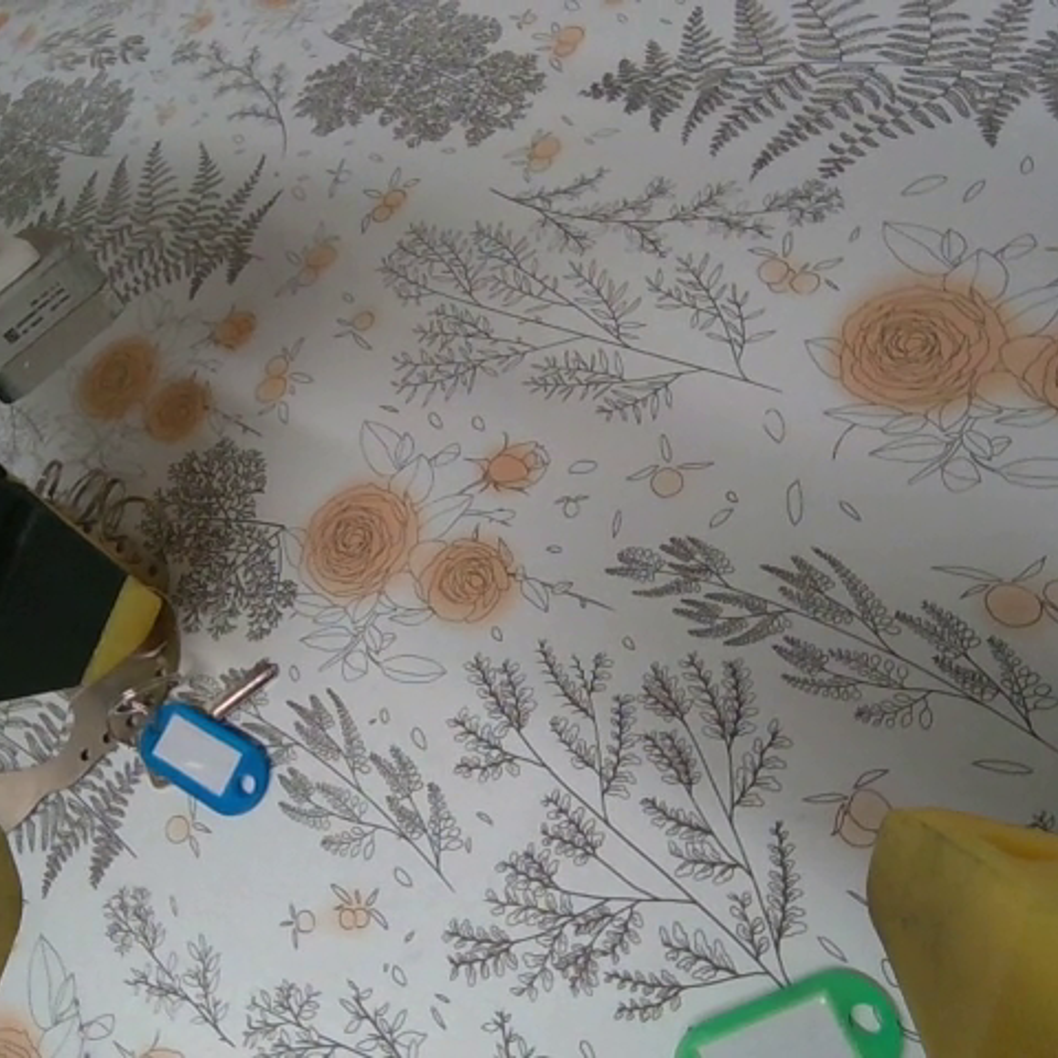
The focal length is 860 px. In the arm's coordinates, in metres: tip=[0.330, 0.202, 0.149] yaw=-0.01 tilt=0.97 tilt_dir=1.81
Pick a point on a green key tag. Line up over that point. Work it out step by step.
Green key tag: at (792, 1021)
Where the gripper would land: (639, 923)
Gap right in the image ≈ 0.030 m
Gap up in the image ≈ -0.022 m
Image right, in the arm's axes = (cos(yaw), sin(yaw)) = (cos(-0.01), sin(-0.01)) = (1.000, -0.010)
Image up, in the arm's axes = (-sin(yaw), cos(yaw)) = (0.010, 1.000)
Move = gap right * image right + gap up * image up = 0.030 * (1.000, -0.010) + (-0.022) * (0.010, 1.000) = (0.030, -0.022) m
Goal = tip + move = (0.330, 0.202) + (0.030, -0.022) = (0.360, 0.180) m
Length of the move = sqrt(0.030^2 + (-0.022)^2) = 0.037 m
Lined up already (within 0.02 m)? 0.037 >= 0.02, so no
